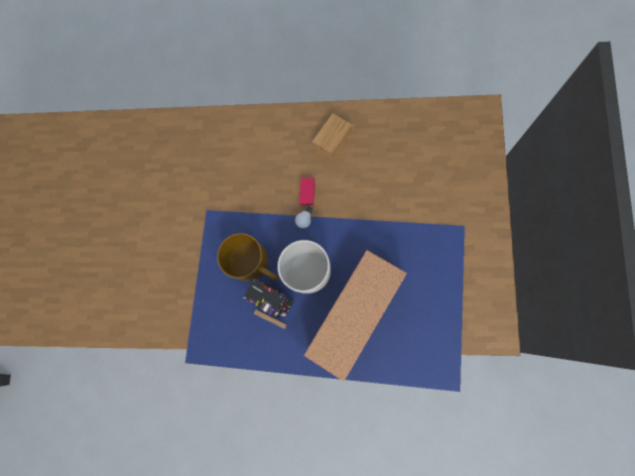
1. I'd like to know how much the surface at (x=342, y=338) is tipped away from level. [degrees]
roughly 0°
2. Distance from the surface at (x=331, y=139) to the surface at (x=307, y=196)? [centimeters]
roughly 12.9 cm
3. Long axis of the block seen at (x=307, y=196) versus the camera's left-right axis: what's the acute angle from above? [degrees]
roughly 87°
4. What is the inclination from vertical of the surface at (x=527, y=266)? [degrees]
roughly 0°
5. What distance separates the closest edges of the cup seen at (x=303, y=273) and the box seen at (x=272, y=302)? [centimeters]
roughly 1.7 cm
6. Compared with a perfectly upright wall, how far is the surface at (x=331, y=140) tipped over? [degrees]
roughly 89°
